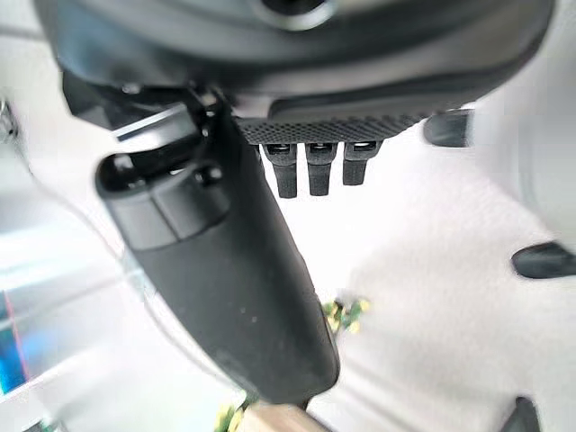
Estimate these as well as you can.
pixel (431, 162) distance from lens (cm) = 55.7
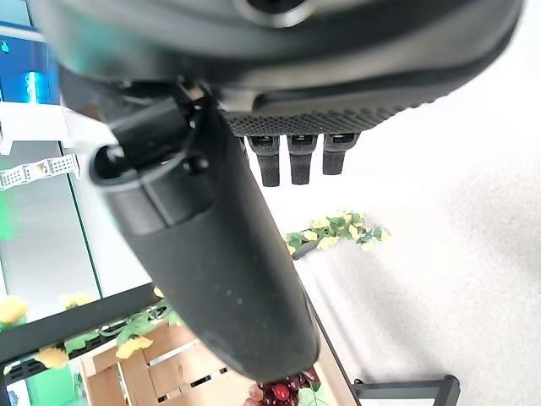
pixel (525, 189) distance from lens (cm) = 47.2
